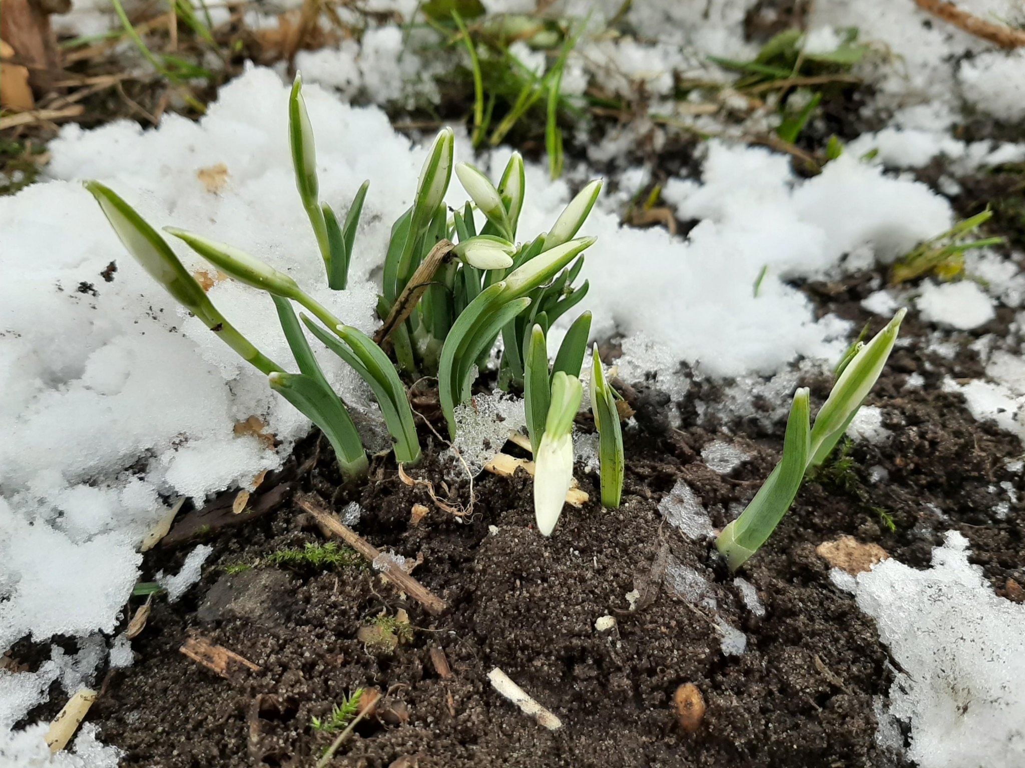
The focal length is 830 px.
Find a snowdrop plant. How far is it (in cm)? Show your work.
Pixel: (200, 306)
Endpoints: (87, 181), (366, 458)
Size in pixels = sqrt((366 - 87)^2 + (458 - 181)^2) = 393 px
True size: about 9.1 cm
Depth = focal length * true size / size in pixels = 830 * 9.1 / 393 = 19.2 cm
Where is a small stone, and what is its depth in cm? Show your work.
Pixel: (851, 554)
Endpoints: (815, 551), (889, 556)
Size in pixels = sqrt((889 - 815)^2 + (556 - 551)^2) = 74 px
True size: about 2.0 cm
Depth = focal length * true size / size in pixels = 830 * 2.0 / 74 = 22.4 cm
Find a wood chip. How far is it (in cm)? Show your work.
Pixel: (373, 556)
Endpoints: (300, 497), (443, 611)
Size in pixels = sqrt((443 - 300)^2 + (611 - 497)^2) = 183 px
True size: about 4.8 cm
Depth = focal length * true size / size in pixels = 830 * 4.8 / 183 = 21.8 cm
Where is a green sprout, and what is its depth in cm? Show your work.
Pixel: (808, 446)
Endpoints: (728, 563), (902, 309)
Size in pixels = sqrt((902 - 728)^2 + (563 - 309)^2) = 308 px
True size: about 7.2 cm
Depth = focal length * true size / size in pixels = 830 * 7.2 / 308 = 19.4 cm
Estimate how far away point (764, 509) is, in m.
0.199
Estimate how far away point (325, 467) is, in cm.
23.8
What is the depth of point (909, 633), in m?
0.208
